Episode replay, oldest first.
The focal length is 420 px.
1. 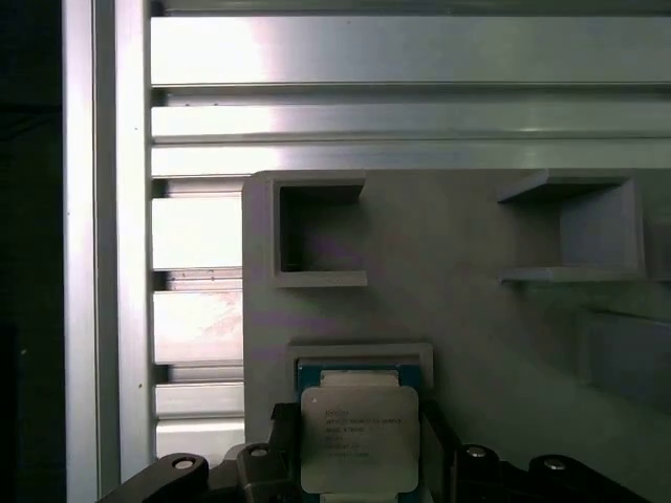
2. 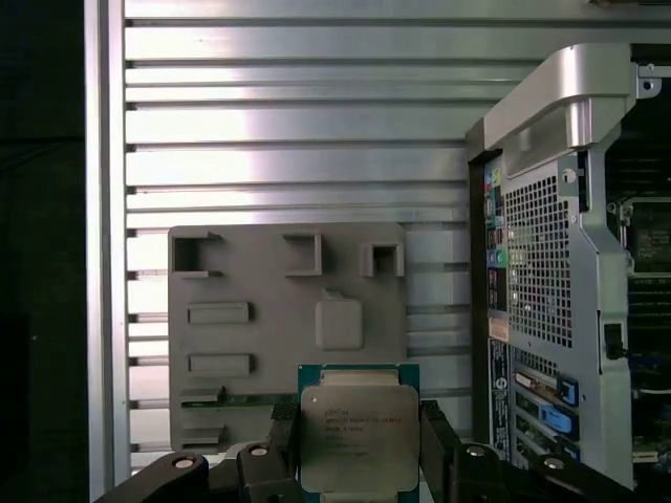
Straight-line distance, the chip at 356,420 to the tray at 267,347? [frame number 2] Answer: Around 0.245 m, point to point.
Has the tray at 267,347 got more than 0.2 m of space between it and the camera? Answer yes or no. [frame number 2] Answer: Yes.
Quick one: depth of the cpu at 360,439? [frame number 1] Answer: About 0.145 m from the camera.
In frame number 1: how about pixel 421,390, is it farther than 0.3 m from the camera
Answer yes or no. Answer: No.
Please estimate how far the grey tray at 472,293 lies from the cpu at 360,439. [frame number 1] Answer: It comes to 0.075 m.
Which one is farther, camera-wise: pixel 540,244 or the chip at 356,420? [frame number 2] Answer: Pixel 540,244 is further away.
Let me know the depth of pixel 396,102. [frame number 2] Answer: Approximately 0.399 m.
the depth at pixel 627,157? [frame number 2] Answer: That's 0.384 m.
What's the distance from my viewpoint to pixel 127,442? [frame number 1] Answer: Roughly 0.176 m.
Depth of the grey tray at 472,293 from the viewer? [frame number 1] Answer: Close to 0.175 m.
